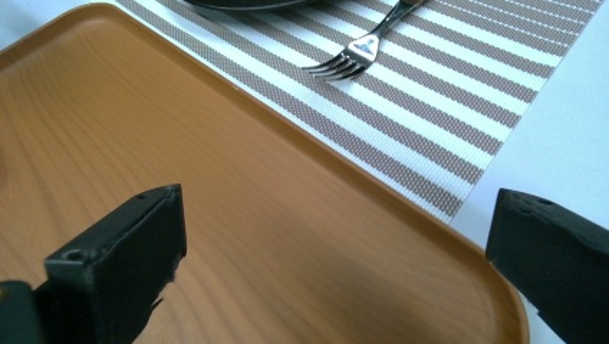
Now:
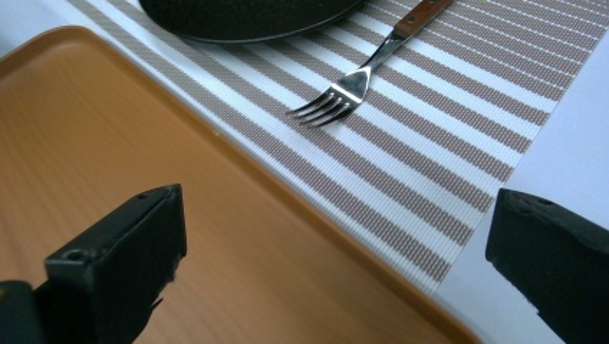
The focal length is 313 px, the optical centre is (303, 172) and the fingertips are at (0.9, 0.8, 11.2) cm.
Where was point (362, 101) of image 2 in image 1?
[373, 62]
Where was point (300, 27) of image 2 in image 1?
out of view
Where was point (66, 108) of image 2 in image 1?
[93, 75]
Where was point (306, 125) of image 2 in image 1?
[320, 84]
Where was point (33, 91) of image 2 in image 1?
[62, 61]
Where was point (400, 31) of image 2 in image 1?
out of view
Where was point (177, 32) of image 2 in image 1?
[190, 0]
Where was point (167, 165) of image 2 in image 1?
[188, 120]
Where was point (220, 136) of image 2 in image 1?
[238, 91]
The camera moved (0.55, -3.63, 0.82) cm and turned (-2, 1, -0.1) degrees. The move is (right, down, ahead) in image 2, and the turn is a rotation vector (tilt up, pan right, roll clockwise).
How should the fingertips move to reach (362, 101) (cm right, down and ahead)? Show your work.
In image 1: (373, 62)
Lens distortion: small
Without the rotation = (373, 62) rotated by (2, -1, 0.1) degrees = (368, 50)
Parallax in y = 50 − 101 = -51 px
Pixels from centre = 50 − 172 = -122 px
Depth = (focal length × move down − pixels from centre × move ahead) / parallax = (313 × (-3.63) − (-122) × 0.82) / (-51) = (-1136.19 − (-100.04)) / (-51) = -1036.15 / (-51) = 20.3 cm
Right of the camera = (x − centre x) × depth / focal length = (362 − 303) × 20.3 / 313 = 3.8 cm
Down from the camera = (y − centre y) × depth / focal length = (101 − 172) × 20.3 / 313 = -4.6 cm
From the fingertips = (right, down, depth) − fingertips = (3.8, -4.6, 20.3) − (0.9, 0.8, 11.2) = (2.9, -5.4, 9.1) cm
Would closing now pinch that exact spot? no
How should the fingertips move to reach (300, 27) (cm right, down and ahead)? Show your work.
In image 1: out of view, so can't triangulate
Estimated depth ≈ 20.2 cm
Right of the camera = (x − centre x) × depth / focal length = (300 − 303) × 20.2 / 313 = -0.2 cm
Down from the camera = (y − centre y) × depth / focal length = (27 − 172) × 20.2 / 313 = -9.4 cm
From the fingertips = (right, down, depth) − fingertips = (-0.2, -9.4, 20.2) − (0.9, 0.8, 11.2) = (-1.1, -10.2, 9.0) cm
Would closing now pinch that exact spot? no
